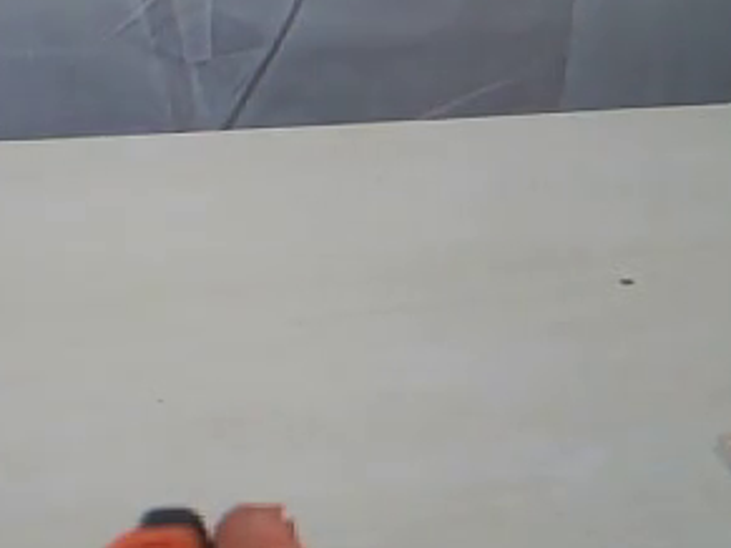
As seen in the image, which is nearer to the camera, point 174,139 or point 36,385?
point 36,385

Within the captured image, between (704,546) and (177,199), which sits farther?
(177,199)

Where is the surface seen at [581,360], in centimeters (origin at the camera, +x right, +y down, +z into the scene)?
(8.5, 3.4, 51.0)

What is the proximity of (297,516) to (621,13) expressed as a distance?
0.542 meters

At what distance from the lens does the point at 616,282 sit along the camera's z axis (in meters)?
0.570

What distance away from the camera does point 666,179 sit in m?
0.672

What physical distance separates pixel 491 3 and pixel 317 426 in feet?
1.478

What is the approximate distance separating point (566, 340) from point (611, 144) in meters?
0.218

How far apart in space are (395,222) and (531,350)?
0.122m

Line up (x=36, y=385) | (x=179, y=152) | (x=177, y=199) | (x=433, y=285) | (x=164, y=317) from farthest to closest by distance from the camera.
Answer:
(x=179, y=152) > (x=177, y=199) > (x=433, y=285) > (x=164, y=317) > (x=36, y=385)

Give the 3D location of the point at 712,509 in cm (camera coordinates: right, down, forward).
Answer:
(11.4, 7.8, 43.5)

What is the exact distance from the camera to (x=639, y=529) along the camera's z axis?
0.423 meters

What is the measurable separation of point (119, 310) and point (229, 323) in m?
0.049

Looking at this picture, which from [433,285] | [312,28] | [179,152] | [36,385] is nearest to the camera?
[36,385]

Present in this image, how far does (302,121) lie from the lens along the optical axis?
2.787 feet

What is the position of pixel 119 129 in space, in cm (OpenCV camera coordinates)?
(-16.6, -9.8, 82.4)

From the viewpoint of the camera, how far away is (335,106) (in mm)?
848

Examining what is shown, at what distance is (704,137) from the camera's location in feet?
2.373

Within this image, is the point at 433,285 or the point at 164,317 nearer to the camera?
the point at 164,317

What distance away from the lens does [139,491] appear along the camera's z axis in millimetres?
417

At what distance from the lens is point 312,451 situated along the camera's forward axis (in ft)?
1.457

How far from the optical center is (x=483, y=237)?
599 mm

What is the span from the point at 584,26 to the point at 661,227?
0.272 m
